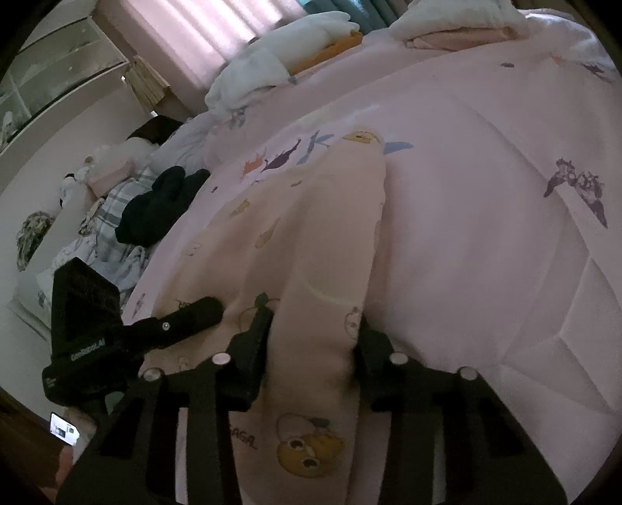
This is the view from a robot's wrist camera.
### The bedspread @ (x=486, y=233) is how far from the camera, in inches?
It's about 3.3 in away.

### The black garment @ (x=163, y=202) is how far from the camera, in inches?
It's about 20.9 in away.

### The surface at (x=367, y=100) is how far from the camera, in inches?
It's about 11.2 in away.

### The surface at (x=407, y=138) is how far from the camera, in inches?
It's about 6.5 in away.

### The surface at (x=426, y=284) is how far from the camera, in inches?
It's about 3.5 in away.

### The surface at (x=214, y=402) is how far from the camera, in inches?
It's about 2.1 in away.

